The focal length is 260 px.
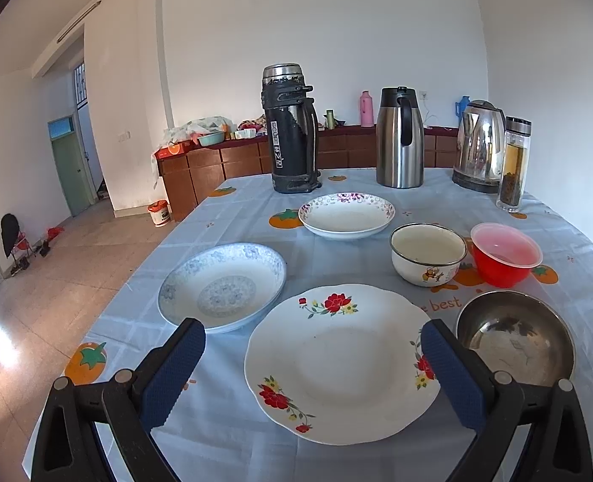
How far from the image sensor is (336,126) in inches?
90.55

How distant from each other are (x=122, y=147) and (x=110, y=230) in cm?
117.9

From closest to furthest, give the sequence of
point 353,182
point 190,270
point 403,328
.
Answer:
point 403,328 < point 190,270 < point 353,182

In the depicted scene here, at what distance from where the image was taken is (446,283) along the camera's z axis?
300 millimetres

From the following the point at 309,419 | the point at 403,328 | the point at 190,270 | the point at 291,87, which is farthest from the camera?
the point at 291,87

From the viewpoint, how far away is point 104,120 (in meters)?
2.690

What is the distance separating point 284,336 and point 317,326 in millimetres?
39

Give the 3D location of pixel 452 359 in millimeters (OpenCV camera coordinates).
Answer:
(55, 42, 74)

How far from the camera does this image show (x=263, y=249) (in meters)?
0.376

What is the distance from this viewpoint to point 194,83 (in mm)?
2409

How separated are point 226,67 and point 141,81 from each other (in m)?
1.184

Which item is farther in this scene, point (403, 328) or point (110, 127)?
point (110, 127)

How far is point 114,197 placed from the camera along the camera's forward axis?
3331 millimetres

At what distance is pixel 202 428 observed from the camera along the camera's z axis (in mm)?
179

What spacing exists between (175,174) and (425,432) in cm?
292.0

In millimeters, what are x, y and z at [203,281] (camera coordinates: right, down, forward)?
(-136, 58, 363)

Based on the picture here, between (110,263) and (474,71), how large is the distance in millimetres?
4323

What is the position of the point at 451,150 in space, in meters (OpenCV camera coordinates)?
(1.402, -0.837, 1.967)

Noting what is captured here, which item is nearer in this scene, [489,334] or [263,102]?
[489,334]

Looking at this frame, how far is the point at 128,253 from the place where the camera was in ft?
7.761

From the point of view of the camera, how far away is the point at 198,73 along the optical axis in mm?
2345

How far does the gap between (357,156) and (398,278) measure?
203.4 cm

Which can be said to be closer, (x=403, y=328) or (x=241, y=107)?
(x=403, y=328)
